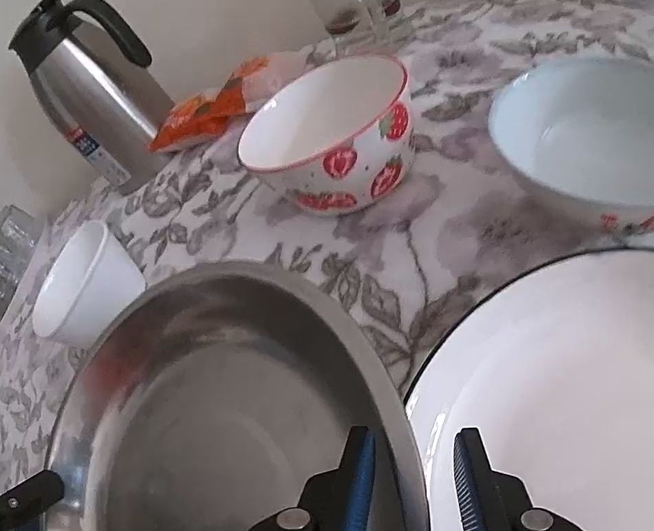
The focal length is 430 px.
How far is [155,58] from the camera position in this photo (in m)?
0.52

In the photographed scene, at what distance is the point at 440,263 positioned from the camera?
0.693ft

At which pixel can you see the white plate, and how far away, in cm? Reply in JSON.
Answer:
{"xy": [642, 428], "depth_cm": 12.0}

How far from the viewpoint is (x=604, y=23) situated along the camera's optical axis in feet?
0.90

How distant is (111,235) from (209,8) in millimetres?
351

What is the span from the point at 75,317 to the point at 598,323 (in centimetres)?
33.5

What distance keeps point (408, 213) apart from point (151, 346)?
0.537 ft

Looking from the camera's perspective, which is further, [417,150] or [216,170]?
[216,170]

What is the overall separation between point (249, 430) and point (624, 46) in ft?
1.23

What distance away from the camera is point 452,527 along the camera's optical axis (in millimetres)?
129

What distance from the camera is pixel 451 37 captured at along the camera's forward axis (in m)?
0.35

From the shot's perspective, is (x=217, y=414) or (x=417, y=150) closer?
(x=217, y=414)

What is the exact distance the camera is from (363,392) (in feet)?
0.44

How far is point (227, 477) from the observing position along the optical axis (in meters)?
0.16

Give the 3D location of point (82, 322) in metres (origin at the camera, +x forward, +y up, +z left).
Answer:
(0.291, -0.036, 0.194)

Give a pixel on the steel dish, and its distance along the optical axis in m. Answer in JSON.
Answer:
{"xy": [222, 428], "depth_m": 0.175}

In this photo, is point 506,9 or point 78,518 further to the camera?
point 506,9

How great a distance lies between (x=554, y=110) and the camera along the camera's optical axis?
0.632 ft

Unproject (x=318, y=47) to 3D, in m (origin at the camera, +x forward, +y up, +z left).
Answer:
(0.468, 0.265, 0.022)
